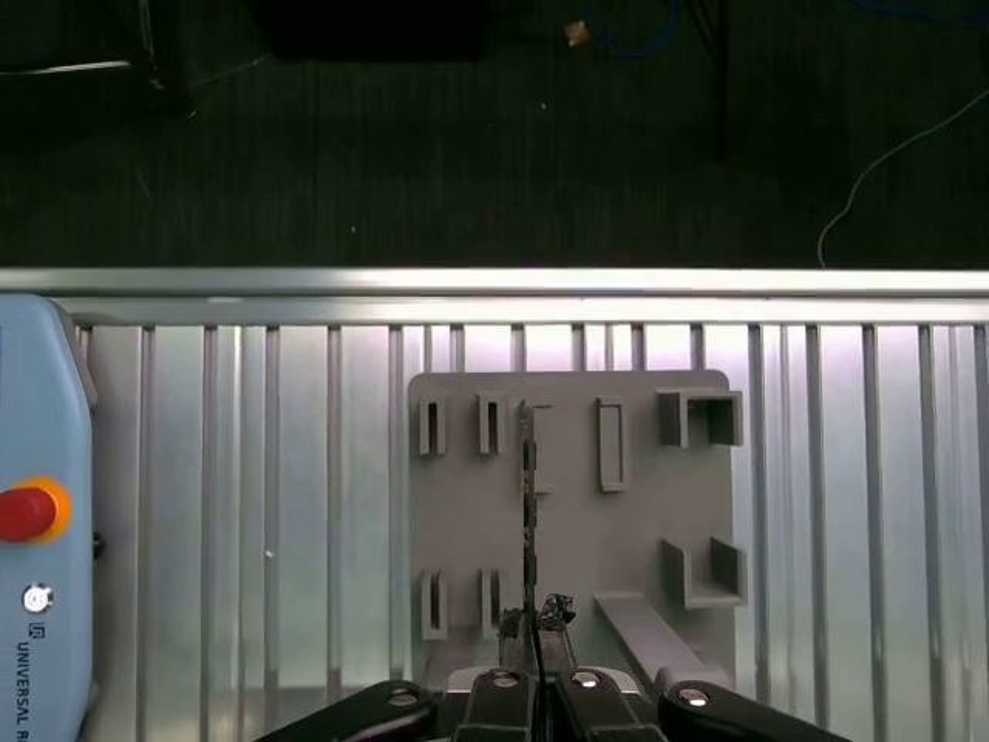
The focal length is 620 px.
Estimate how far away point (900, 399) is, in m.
0.41
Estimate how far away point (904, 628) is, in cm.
40.2
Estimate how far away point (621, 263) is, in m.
1.23
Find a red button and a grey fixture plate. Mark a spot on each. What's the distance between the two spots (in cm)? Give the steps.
Red button: pixel (28, 510), depth ~ 32.2 cm
Grey fixture plate: pixel (634, 475), depth ~ 39.1 cm
Gap in the image plane ~ 33.8 cm
Depth gap = 39.1 - 32.2 = 6.9 cm
Total distance = sqrt(gap in the image plane**2 + depth gap**2) = sqrt(33.8**2 + 6.9**2) = 34.5 cm
